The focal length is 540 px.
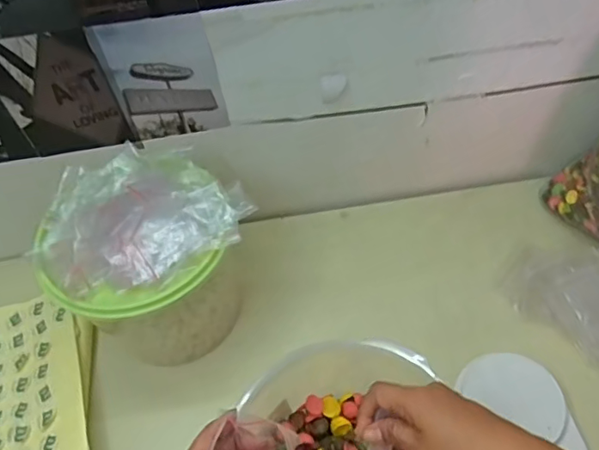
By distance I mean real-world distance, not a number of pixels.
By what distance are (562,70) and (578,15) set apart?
2.84 inches

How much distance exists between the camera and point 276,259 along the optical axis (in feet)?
2.480

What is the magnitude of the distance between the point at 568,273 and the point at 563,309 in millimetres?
54

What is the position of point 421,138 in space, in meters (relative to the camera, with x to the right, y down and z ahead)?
(0.169, -0.120, 0.734)

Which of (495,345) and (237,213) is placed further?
(495,345)

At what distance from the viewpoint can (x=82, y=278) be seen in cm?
55.8

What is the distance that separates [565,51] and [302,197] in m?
0.398

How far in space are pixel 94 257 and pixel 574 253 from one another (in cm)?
59.7

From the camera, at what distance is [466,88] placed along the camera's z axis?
67.1 centimetres

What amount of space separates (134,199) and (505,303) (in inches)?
18.88

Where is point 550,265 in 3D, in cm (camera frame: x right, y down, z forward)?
(33.8, 5.4, 70.1)

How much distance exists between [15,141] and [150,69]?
19.2 cm

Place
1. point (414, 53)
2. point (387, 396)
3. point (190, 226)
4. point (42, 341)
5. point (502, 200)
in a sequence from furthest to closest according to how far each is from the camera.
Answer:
point (502, 200), point (42, 341), point (414, 53), point (190, 226), point (387, 396)

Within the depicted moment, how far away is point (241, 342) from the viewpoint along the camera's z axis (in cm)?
70.8

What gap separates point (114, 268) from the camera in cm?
54.9

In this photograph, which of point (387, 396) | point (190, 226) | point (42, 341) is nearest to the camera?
point (387, 396)

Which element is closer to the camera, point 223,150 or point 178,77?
point 178,77

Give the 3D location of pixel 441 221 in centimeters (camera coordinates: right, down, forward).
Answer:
(21.2, -0.5, 79.1)

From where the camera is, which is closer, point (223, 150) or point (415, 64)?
point (415, 64)

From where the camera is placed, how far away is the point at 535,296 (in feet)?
2.240

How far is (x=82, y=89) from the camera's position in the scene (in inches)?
23.98

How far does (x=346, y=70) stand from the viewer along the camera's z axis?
632mm

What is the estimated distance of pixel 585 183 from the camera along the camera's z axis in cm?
69.4
